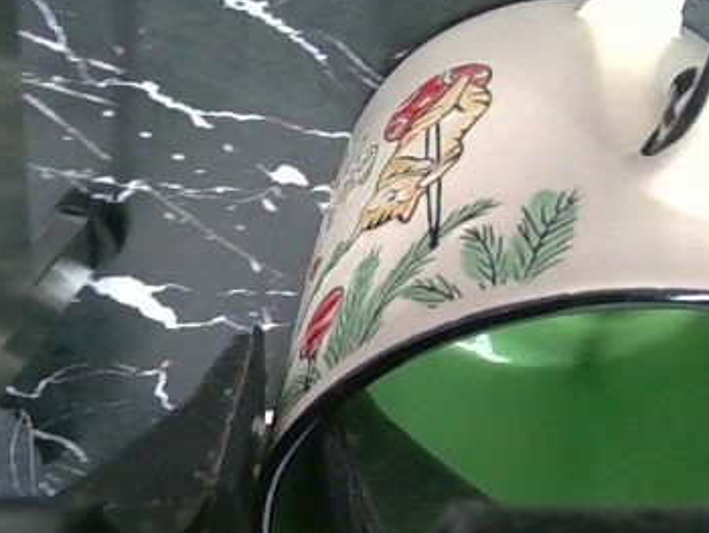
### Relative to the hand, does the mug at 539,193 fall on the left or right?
right

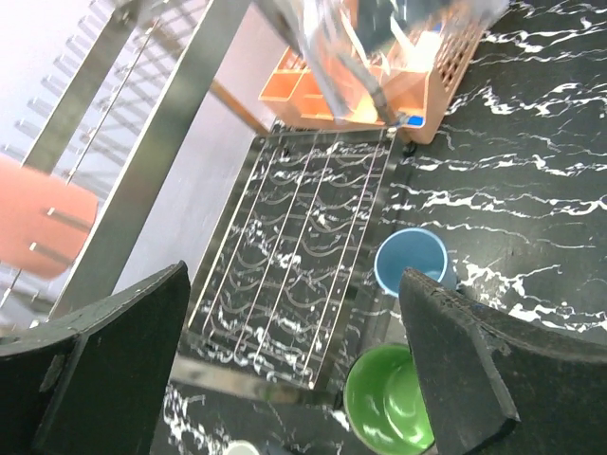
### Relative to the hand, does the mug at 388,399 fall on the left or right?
right

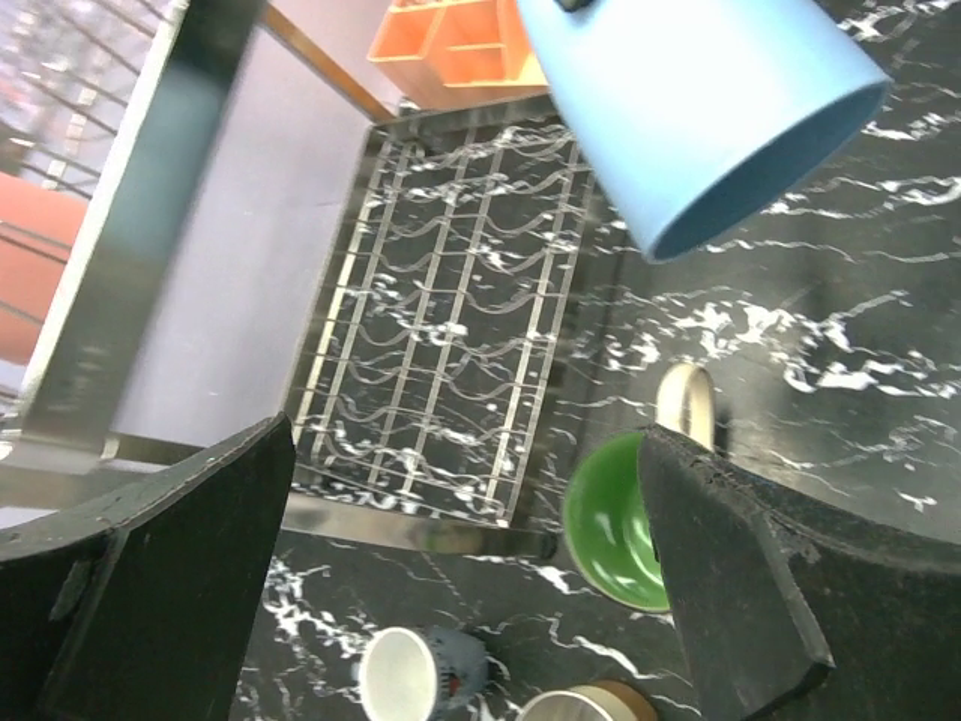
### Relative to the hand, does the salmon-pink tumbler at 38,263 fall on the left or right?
left

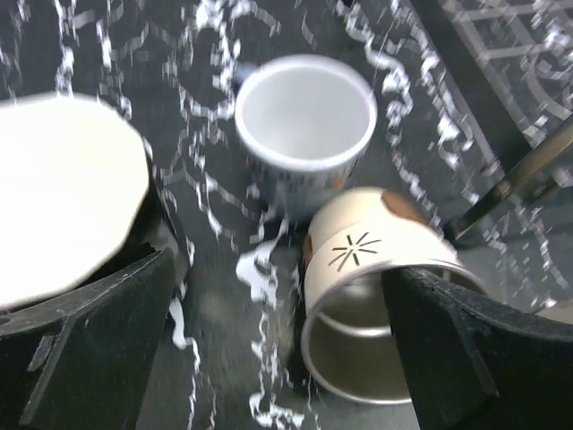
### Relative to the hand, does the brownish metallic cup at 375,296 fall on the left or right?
right

